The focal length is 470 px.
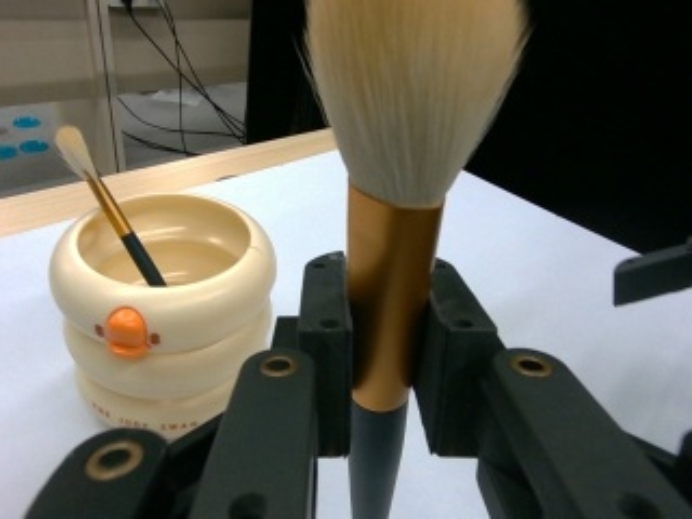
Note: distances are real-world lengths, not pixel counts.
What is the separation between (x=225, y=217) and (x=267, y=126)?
1370 millimetres

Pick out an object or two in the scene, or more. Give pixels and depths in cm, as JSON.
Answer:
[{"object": "holder", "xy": [165, 325], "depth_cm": 18.8}, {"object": "large makeup brush", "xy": [398, 269], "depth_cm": 8.1}]

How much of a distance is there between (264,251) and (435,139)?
0.542 ft

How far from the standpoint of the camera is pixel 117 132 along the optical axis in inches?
61.47

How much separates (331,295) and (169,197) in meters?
0.191

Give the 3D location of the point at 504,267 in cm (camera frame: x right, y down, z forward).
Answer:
(14.6, 0.7, 43.4)

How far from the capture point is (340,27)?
0.064 meters

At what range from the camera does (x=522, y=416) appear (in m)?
0.061

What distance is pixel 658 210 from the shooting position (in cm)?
88.1

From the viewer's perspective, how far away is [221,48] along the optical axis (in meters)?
1.658

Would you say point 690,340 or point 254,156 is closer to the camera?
point 690,340

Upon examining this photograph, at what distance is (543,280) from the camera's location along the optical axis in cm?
42.6

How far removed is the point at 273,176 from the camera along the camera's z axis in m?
0.503

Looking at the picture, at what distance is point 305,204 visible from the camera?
466mm

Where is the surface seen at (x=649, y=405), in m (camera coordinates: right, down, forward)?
(0.207, 0.100, 0.322)

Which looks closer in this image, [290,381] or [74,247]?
[290,381]

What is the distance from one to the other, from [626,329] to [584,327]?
0.127ft

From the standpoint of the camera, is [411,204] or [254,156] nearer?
[411,204]
